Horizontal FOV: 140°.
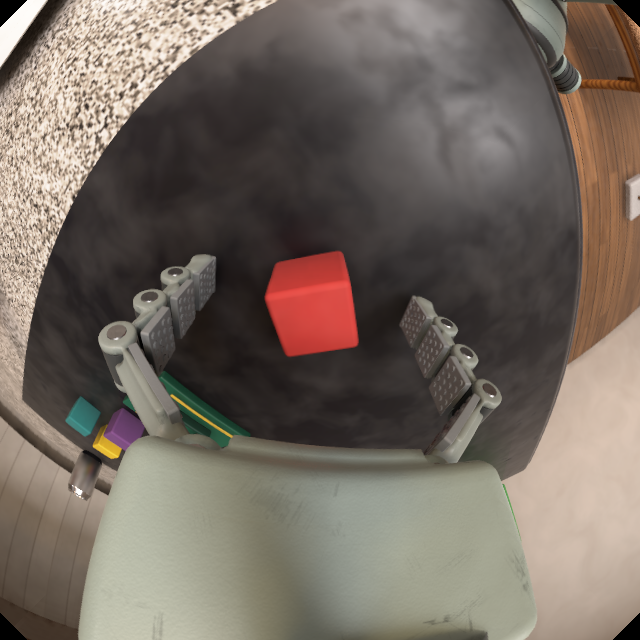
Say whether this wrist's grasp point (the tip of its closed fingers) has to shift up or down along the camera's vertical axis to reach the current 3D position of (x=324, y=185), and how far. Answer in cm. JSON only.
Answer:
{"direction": "up", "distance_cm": 5.3}

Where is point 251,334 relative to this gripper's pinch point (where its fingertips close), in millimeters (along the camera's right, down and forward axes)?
(-45, 26, 31)

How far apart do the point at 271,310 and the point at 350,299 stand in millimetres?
37

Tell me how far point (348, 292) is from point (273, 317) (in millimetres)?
37

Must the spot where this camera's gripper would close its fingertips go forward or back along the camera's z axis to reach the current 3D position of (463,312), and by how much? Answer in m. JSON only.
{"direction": "forward", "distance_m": 0.022}

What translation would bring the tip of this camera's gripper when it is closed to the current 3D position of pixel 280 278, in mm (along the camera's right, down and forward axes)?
(-16, -4, -22)

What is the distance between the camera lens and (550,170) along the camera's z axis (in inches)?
4.07

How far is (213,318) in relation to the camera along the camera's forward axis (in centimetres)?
17.1

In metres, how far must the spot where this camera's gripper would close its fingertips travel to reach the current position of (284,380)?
0.093

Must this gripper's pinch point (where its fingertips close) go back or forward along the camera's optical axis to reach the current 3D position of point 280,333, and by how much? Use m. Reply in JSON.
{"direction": "back", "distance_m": 0.021}

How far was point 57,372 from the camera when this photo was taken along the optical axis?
219 millimetres

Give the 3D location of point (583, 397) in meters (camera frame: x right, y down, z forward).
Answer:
(2.171, 0.639, 1.295)

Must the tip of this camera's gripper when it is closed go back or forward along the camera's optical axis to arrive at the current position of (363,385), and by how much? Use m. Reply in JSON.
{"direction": "forward", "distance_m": 0.066}

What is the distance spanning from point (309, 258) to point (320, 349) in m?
0.050

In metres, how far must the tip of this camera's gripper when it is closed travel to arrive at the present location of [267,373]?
0.090

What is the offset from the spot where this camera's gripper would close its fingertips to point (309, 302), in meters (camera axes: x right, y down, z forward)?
(-0.001, 0.008, -0.031)

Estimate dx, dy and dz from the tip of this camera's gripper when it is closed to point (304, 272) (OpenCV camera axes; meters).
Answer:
(-0.004, -0.007, -0.022)

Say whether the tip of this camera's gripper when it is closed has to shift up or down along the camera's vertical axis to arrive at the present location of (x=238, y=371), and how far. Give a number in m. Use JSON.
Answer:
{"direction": "down", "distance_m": 0.058}

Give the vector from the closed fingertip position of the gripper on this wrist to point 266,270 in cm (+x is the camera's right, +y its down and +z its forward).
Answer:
(-2.8, -1.3, 0.2)

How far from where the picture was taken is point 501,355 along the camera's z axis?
20.0 centimetres
